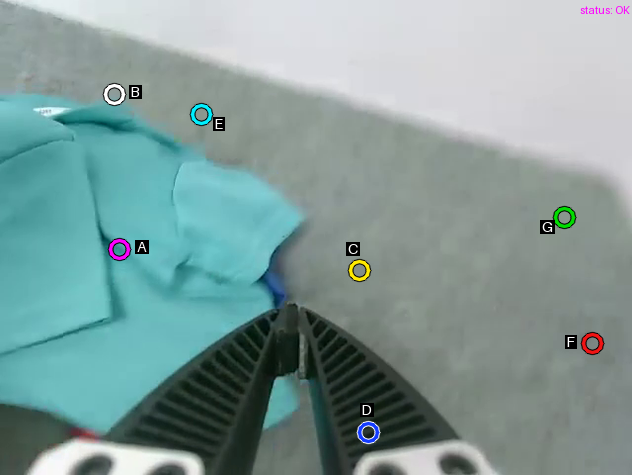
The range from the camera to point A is 24 cm.
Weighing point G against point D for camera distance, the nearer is point D.
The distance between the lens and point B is 40 cm.
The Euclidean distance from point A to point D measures 20 cm.
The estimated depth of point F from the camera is 41 cm.
